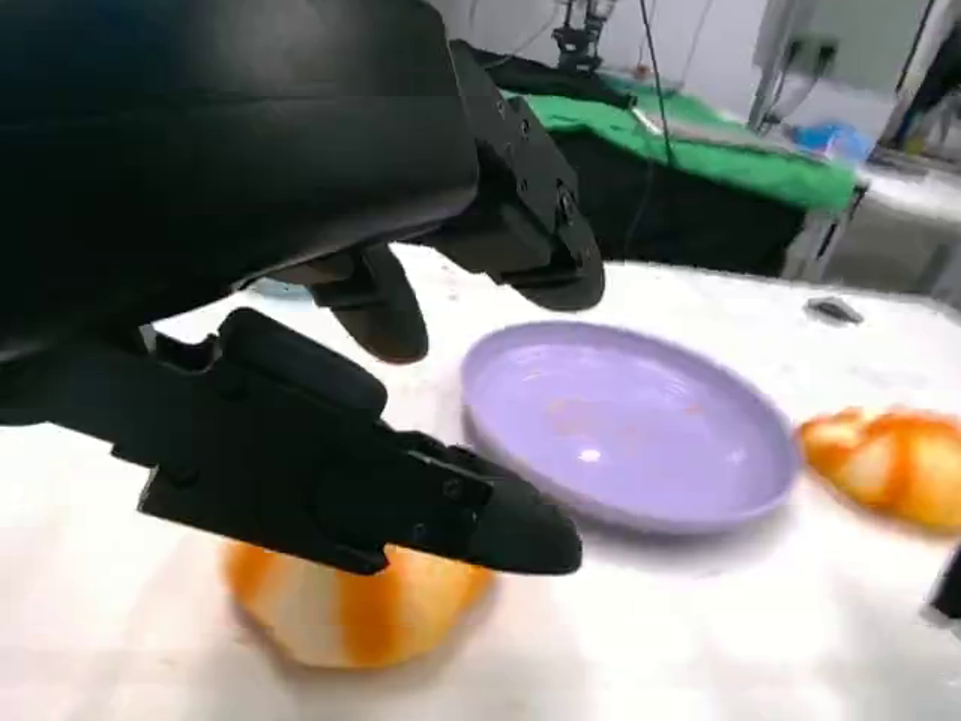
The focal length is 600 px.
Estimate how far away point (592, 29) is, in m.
1.28
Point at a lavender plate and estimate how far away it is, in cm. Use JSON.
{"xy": [646, 436], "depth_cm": 36.1}
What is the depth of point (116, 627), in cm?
20.6
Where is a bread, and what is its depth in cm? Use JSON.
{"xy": [332, 619], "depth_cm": 20.5}
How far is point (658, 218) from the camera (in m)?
0.96
